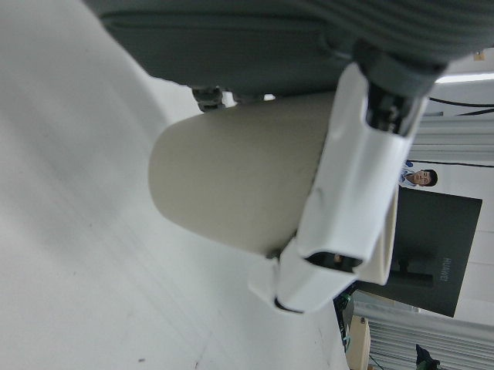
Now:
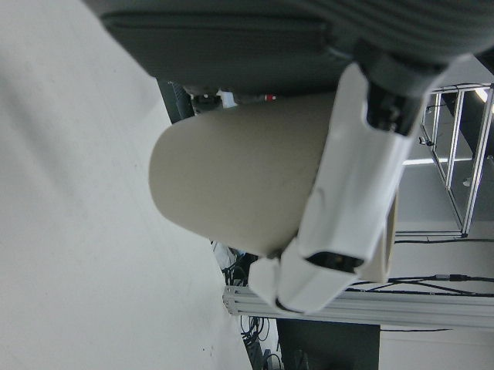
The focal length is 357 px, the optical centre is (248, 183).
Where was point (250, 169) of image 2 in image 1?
moved
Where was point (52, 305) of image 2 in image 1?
out of view
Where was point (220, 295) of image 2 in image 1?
hidden
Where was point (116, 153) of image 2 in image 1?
out of view
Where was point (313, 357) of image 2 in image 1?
hidden
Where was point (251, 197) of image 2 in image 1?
moved
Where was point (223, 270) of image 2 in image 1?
hidden
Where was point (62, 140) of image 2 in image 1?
out of view
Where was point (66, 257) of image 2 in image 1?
out of view
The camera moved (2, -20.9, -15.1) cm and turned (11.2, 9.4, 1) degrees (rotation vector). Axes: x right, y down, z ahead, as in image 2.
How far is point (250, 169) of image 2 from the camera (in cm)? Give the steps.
Same point in image 1: it moved, so can't triangulate
Estimated depth: about 11.3 cm
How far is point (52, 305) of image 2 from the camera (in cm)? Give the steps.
Same point in image 1: out of view, so can't triangulate
Estimated depth: about 33.5 cm
